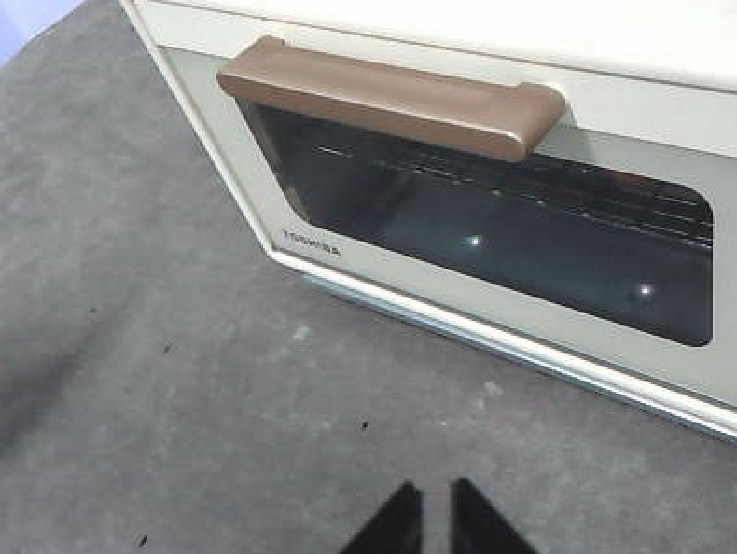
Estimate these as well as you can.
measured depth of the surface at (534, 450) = 0.395 meters
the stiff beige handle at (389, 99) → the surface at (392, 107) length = 0.005 meters
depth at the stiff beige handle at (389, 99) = 0.279 meters
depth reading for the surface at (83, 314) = 0.556 meters
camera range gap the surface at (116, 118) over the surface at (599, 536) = 0.355 meters
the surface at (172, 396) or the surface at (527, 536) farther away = The surface at (172, 396)
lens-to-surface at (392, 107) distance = 0.275 meters
